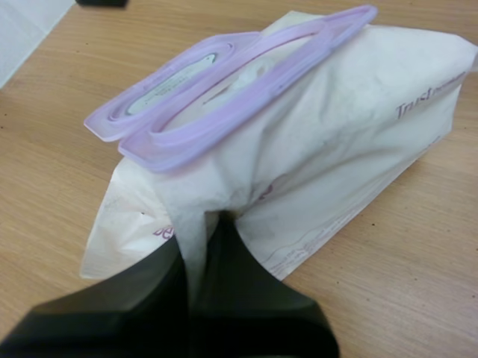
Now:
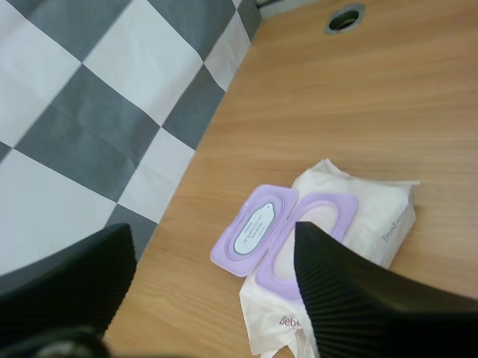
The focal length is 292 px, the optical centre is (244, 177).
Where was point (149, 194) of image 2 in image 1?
out of view
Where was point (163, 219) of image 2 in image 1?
[11, 83]
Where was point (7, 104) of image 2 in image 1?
out of view
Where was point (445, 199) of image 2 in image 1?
[463, 94]
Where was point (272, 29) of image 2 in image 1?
out of view
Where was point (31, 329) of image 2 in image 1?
on the gripper
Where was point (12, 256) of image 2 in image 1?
out of view
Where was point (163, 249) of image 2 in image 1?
[1, 127]
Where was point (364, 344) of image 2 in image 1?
on the gripper
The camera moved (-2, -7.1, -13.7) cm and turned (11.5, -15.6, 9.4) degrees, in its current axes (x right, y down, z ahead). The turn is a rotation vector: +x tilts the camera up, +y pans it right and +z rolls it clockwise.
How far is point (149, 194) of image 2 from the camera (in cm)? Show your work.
In image 1: out of view, so can't triangulate
Depth by eye ≈ 50.3 cm
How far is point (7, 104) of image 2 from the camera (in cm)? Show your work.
In image 1: out of view, so can't triangulate
Depth by eye ≈ 36.8 cm
